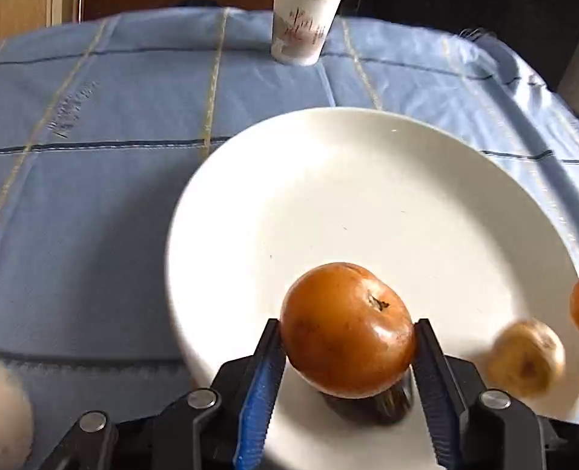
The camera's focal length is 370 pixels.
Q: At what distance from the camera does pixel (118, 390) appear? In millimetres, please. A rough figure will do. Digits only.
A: 159
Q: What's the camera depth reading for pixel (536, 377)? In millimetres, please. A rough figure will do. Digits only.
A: 141
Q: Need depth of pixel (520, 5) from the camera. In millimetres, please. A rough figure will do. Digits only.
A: 948
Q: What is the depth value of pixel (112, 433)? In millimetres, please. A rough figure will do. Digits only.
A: 70
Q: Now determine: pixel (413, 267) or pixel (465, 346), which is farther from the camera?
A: pixel (413, 267)
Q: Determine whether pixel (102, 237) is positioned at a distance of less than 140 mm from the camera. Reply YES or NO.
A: NO.
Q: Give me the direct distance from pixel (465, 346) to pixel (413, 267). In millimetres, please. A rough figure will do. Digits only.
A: 59
